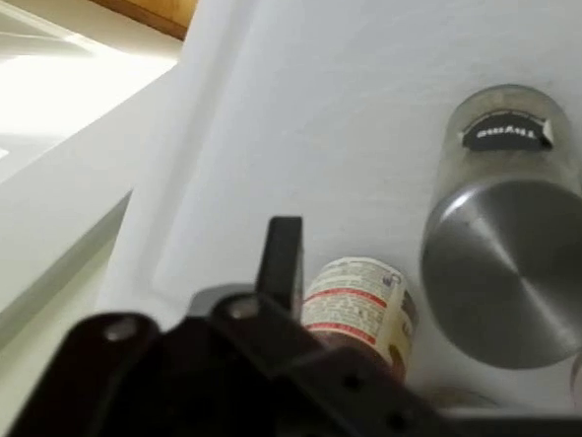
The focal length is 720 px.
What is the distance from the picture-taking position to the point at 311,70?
25.4 cm

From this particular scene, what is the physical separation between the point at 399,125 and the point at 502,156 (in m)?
0.079

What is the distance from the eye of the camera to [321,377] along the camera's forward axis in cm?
9.5

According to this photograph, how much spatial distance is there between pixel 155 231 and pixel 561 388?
178 millimetres

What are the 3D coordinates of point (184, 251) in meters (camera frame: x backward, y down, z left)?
(-0.310, 0.013, 0.045)

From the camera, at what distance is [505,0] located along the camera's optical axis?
22.4 cm

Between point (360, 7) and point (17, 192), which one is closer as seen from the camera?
point (360, 7)

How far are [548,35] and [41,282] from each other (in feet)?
1.387

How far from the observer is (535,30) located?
22.6 cm

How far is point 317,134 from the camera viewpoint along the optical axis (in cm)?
26.5

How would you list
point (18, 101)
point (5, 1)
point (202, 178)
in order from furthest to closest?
point (5, 1) → point (18, 101) → point (202, 178)

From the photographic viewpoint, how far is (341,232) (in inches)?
11.07

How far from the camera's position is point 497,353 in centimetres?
16.4

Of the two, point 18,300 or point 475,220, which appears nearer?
point 475,220

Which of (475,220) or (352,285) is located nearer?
(475,220)

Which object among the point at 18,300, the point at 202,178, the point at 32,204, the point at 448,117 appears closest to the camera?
the point at 448,117

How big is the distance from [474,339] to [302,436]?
8.0 cm

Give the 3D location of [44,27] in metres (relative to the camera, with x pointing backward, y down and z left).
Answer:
(-1.186, -0.312, 0.399)

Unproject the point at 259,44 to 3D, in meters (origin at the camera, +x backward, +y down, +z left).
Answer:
(-0.256, -0.062, 0.011)

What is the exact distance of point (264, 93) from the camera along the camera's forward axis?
0.866 ft

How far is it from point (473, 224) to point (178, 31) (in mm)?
1215

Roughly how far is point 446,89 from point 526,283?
0.102 meters

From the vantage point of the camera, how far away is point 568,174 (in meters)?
0.173
